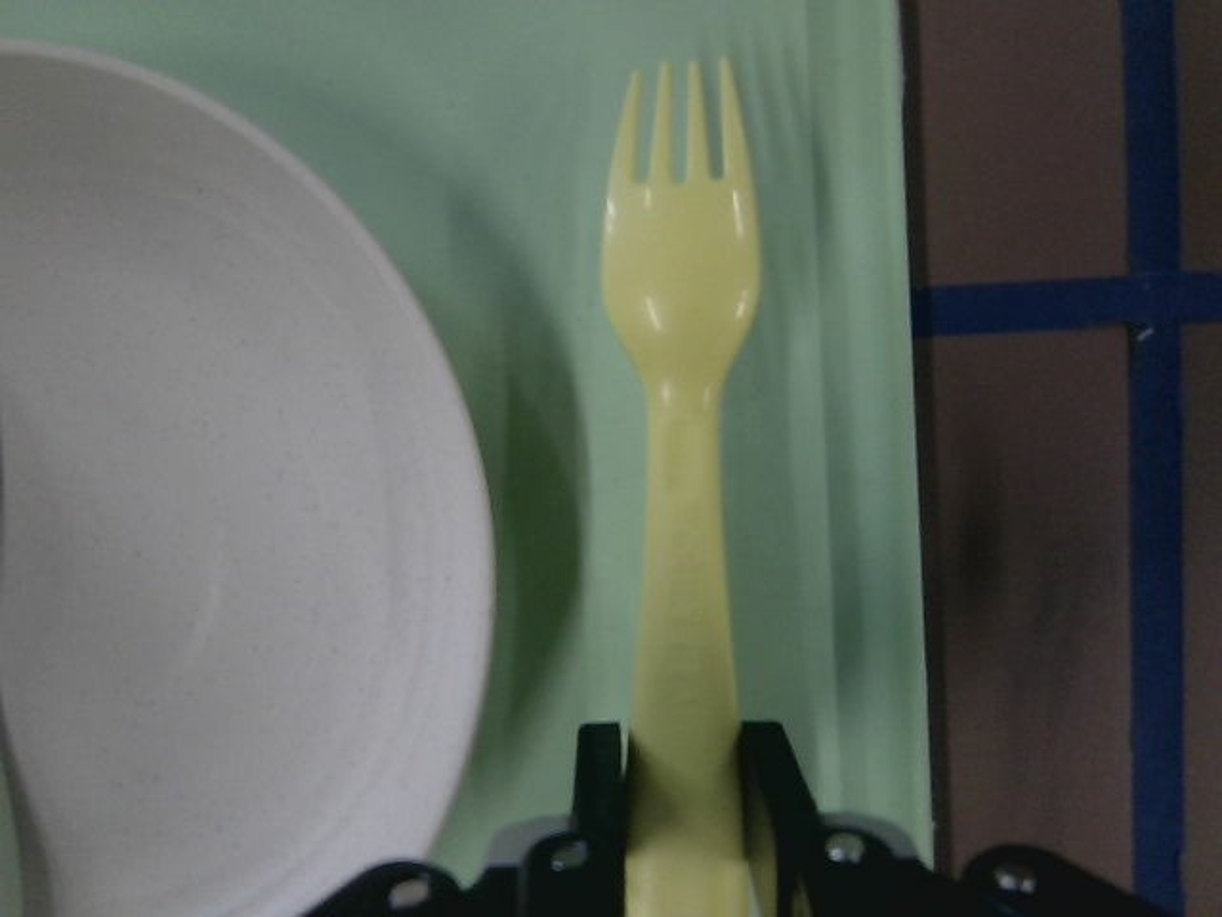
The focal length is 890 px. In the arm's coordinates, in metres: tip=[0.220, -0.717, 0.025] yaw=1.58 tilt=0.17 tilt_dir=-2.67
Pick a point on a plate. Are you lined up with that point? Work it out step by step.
Plate: at (249, 568)
Where the gripper would land: (680, 780)
Error right in the picture ≈ -0.088 m
Error up in the picture ≈ 0.039 m
Picture right, in the arm's axes = (cos(yaw), sin(yaw)) = (cos(1.58), sin(1.58)) = (-0.009, 1.000)
Picture up, in the arm's axes = (-sin(yaw), cos(yaw)) = (-1.000, -0.009)
Move = error right × picture right + error up × picture up = -0.088 × (-0.009, 1.000) + 0.039 × (-1.000, -0.009) = (-0.038, -0.088) m
New position = tip + move = (0.220, -0.717) + (-0.038, -0.088) = (0.182, -0.805) m
Length of the move = √((-0.038)² + (-0.088)²) = 0.096 m
Lined up (within 0.02 m)? 0.096 ≥ 0.02, so no
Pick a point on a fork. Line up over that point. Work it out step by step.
Fork: at (680, 237)
Where the gripper would land: (680, 780)
Error right in the picture ≈ 0.003 m
Error up in the picture ≈ 0.098 m
Picture right, in the arm's axes = (cos(yaw), sin(yaw)) = (cos(1.58), sin(1.58)) = (-0.009, 1.000)
Picture up, in the arm's axes = (-sin(yaw), cos(yaw)) = (-1.000, -0.009)
Move = error right × picture right + error up × picture up = 0.003 × (-0.009, 1.000) + 0.098 × (-1.000, -0.009) = (-0.098, 0.002) m
New position = tip + move = (0.220, -0.717) + (-0.098, 0.002) = (0.122, -0.715) m
Length of the move = √((-0.098)² + 0.002²) = 0.098 m
Already lined up (within 0.02 m)? 0.098 ≥ 0.02, so no
